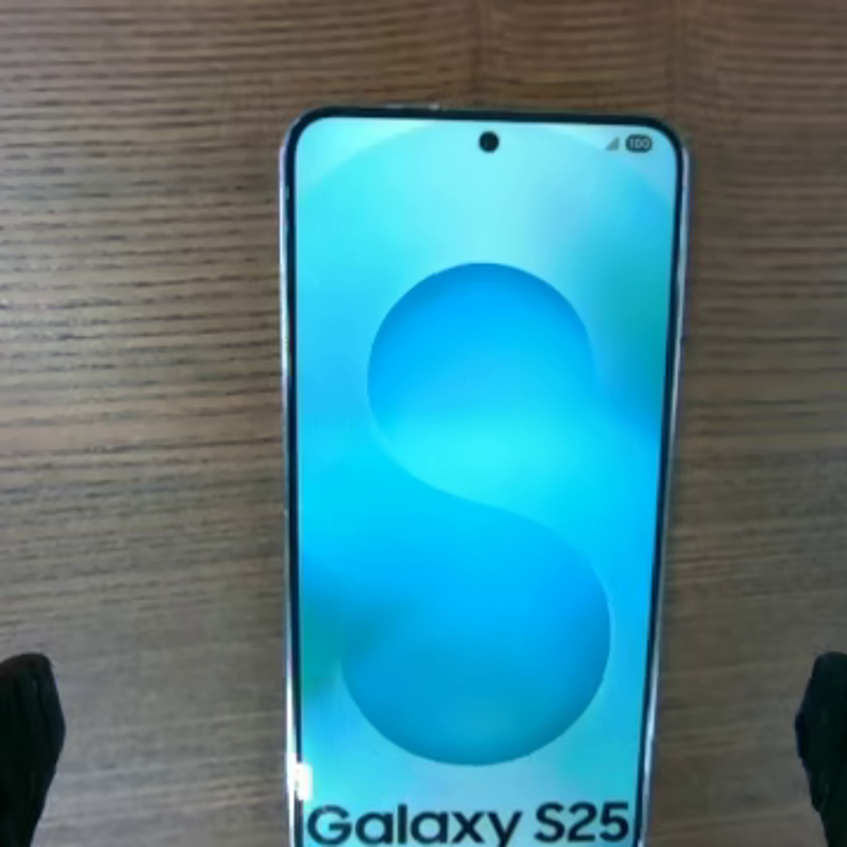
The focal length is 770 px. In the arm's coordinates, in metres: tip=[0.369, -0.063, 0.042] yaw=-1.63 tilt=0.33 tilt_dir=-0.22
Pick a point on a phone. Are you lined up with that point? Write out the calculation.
Phone: pixel (485, 224)
Going straight down, the gripper lands at: (417, 578)
Gap right in the image ≈ 0.011 m
Gap up in the image ≈ 0.063 m
Image right, in the arm's axes = (cos(yaw), sin(yaw)) = (cos(-1.63), sin(-1.63)) = (-0.059, -0.998)
Image up, in the arm's axes = (-sin(yaw), cos(yaw)) = (0.998, -0.059)
Move = gap right × image right + gap up × image up = 0.011 × (-0.059, -0.998) + 0.063 × (0.998, -0.059) = (0.062, -0.015) m
New position = tip + move = (0.369, -0.063) + (0.062, -0.015) = (0.431, -0.078) m
Length of the move = √(0.062² + (-0.015)²) = 0.064 m
Lined up (within 0.02 m)? 0.064 ≥ 0.02, so no
